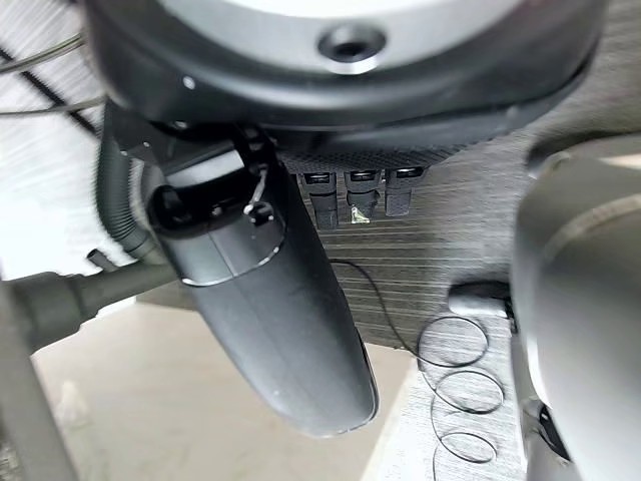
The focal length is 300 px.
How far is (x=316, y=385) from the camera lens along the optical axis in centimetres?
10.4

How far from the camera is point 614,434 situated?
0.148 meters

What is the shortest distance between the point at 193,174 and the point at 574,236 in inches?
8.71

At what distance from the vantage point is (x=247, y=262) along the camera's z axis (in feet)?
0.247

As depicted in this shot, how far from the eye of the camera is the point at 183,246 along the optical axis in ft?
0.234

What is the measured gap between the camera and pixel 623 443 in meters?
0.143

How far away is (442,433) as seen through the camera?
77.3 centimetres

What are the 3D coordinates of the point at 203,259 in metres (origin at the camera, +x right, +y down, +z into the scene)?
(-0.027, 0.002, 0.073)

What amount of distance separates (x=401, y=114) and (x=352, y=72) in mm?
14

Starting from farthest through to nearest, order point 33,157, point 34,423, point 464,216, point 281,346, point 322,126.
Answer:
1. point 33,157
2. point 464,216
3. point 34,423
4. point 281,346
5. point 322,126

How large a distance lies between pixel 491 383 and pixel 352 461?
399mm

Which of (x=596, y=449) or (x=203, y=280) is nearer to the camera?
(x=203, y=280)

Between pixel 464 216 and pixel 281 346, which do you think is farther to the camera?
pixel 464 216

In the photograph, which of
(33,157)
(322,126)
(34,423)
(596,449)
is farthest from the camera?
(33,157)

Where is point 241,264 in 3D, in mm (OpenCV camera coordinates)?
(-19, 3, 75)

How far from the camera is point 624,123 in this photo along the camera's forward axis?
1.494 feet

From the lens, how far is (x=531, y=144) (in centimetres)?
52.0

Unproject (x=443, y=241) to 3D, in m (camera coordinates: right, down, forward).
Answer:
(0.261, -0.022, 0.637)

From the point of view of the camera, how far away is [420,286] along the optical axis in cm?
68.8

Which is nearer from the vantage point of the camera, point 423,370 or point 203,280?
point 203,280

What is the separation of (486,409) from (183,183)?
0.850 m

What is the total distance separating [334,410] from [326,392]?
0.39 inches

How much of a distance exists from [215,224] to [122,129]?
28mm
